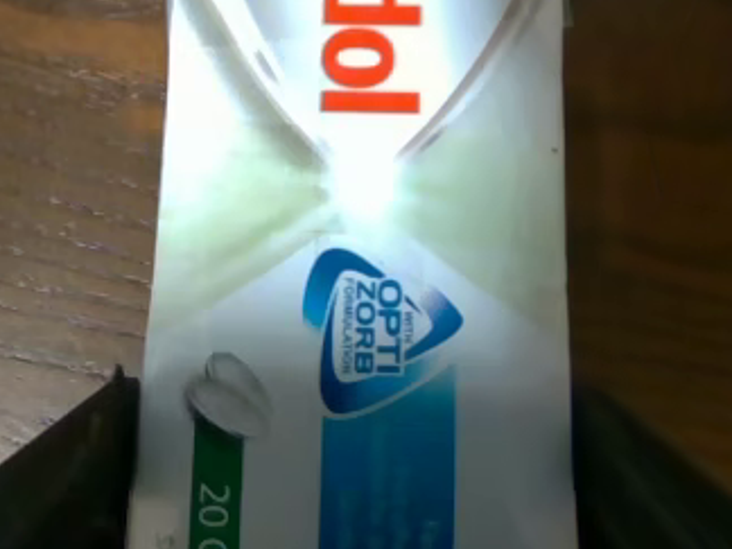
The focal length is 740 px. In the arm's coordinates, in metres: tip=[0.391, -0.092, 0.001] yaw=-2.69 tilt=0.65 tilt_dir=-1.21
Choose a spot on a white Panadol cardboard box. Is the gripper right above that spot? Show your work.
White Panadol cardboard box: pixel (369, 107)
Spot straight below the gripper: (348, 440)
Gap right in the image ≈ 0.001 m
Gap up in the image ≈ 0.039 m
Image right, in the arm's axes = (cos(yaw), sin(yaw)) = (cos(-2.69), sin(-2.69)) = (-0.900, -0.436)
Image up, in the arm's axes = (-sin(yaw), cos(yaw)) = (0.436, -0.900)
Move = gap right · image right + gap up · image up = 0.001 · (-0.900, -0.436) + 0.039 · (0.436, -0.900) = (0.016, -0.036) m
Target = tip + move = (0.391, -0.092) + (0.016, -0.036) = (0.407, -0.128) m
Distance to move = √(0.016² + (-0.036)²) = 0.039 m
Lined up (within 0.02 m)? 0.039 ≥ 0.02, so no
